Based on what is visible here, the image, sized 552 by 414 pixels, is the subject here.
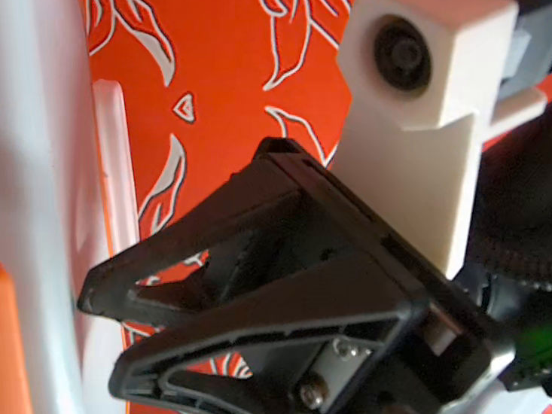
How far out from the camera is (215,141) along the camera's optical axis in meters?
0.796

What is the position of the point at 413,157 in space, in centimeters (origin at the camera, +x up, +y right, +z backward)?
(1.5, 3.8, -16.8)

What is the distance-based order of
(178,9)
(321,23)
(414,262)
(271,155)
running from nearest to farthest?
1. (414,262)
2. (271,155)
3. (178,9)
4. (321,23)

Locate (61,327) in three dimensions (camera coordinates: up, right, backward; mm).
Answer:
(-26, -48, -110)

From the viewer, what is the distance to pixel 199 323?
0.504ft

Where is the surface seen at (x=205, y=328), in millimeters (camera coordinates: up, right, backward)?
(-33, -21, -152)

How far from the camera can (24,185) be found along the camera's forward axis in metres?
0.099

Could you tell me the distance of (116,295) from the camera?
156 mm

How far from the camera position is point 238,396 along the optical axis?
0.164 metres

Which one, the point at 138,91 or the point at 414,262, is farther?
the point at 138,91

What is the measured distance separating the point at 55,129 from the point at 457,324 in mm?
123

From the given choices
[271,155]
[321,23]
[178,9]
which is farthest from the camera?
[321,23]

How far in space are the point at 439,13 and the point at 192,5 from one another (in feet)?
2.274

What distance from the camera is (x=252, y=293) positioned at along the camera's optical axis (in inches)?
6.28

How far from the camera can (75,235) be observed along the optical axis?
0.444 ft

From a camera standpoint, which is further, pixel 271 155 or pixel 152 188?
pixel 152 188

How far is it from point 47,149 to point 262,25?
73.2 centimetres

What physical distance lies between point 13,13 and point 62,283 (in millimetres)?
57

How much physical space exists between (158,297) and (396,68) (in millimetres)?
100

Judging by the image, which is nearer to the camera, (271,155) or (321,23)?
(271,155)

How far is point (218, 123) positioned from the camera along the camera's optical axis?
79.3 centimetres

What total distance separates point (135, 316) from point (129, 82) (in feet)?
2.112

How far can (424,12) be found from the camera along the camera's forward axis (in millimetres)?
135
